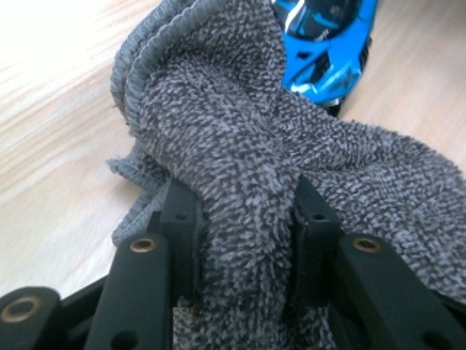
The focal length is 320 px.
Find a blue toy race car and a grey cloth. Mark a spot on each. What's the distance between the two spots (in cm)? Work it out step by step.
Blue toy race car: at (325, 25), depth ≈ 14.1 cm
Grey cloth: at (233, 134), depth ≈ 8.1 cm
Offset across the image ≈ 7.3 cm
Depth offset = 14.1 - 8.1 = 6.0 cm
Distance = √(offset across the image² + depth offset²) = √(7.3² + 6.0²) = 9.4 cm
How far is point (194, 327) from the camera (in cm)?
7.3
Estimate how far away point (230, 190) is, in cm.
7.5
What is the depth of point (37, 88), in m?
0.14
